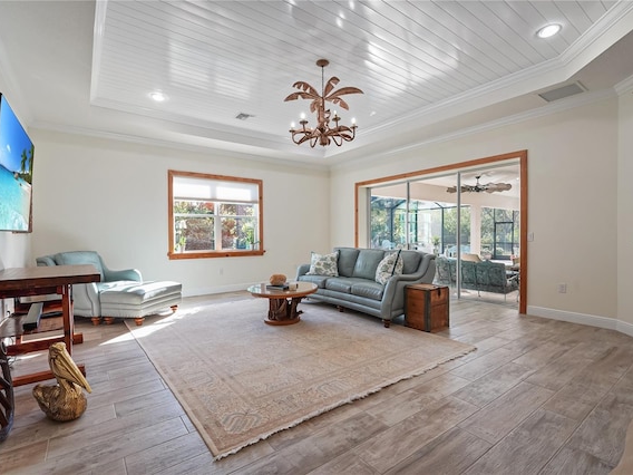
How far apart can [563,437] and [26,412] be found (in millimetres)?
3369

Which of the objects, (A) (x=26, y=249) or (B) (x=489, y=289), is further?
(B) (x=489, y=289)

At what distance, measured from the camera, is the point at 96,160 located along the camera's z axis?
540 cm

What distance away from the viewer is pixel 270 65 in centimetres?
375

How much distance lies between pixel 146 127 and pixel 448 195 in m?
5.19

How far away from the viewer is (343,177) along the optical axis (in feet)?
26.0

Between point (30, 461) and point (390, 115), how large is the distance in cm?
547

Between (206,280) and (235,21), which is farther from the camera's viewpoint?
(206,280)

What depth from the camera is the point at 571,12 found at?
2.83m

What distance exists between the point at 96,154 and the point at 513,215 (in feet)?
22.1

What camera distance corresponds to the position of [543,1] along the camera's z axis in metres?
2.71

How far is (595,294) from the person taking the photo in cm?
404

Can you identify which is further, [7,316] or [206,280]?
[206,280]

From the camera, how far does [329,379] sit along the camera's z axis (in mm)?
2644

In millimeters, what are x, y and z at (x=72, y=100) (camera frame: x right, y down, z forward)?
(-3068, -1720, 4266)

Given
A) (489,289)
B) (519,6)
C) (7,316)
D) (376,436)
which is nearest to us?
(376,436)

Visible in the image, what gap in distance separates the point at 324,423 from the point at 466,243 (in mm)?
4674

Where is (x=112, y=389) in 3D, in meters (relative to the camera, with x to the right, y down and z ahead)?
(-1.55, 1.15, 2.56)

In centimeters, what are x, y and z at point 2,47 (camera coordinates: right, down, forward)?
(-277, -168, 300)

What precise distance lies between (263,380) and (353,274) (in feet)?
9.53

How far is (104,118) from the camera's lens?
487 cm

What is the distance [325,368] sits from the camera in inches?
113

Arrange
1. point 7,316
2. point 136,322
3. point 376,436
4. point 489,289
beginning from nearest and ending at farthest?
1. point 376,436
2. point 7,316
3. point 136,322
4. point 489,289
